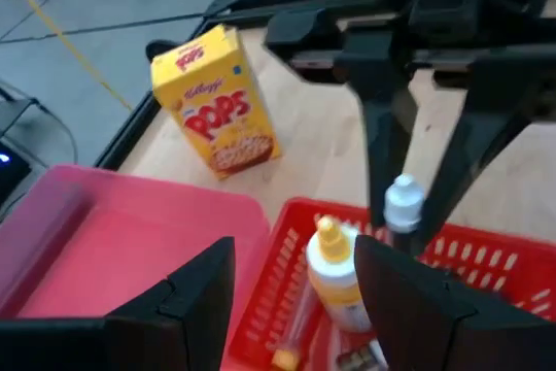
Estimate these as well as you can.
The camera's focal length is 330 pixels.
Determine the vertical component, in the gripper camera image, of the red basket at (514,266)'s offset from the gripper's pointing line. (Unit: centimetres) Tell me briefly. It's 4.5 centimetres down.
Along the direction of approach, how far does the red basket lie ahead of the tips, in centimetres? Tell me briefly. Looks like 5.8 centimetres.
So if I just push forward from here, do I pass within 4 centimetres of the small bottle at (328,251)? Yep
